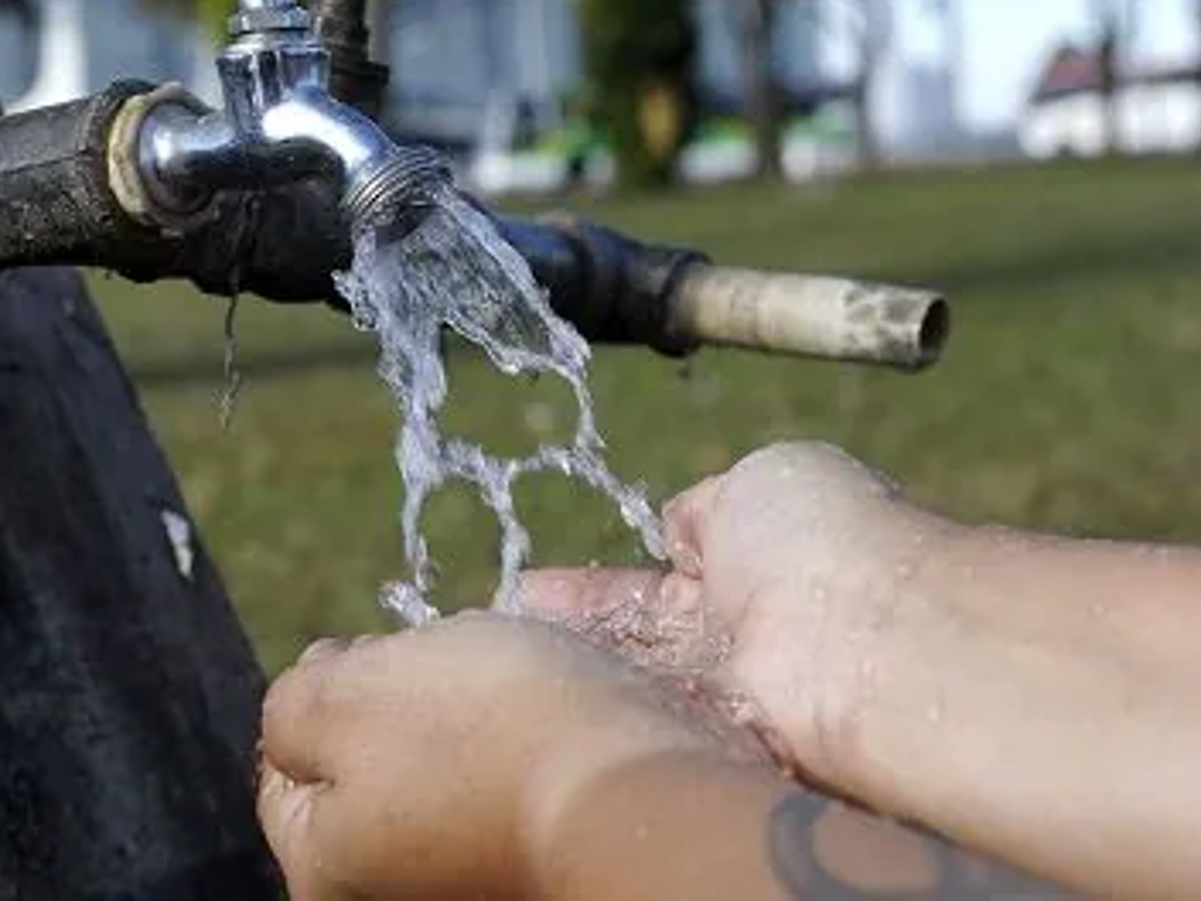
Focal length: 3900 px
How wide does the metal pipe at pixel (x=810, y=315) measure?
Approx. 2.1 cm
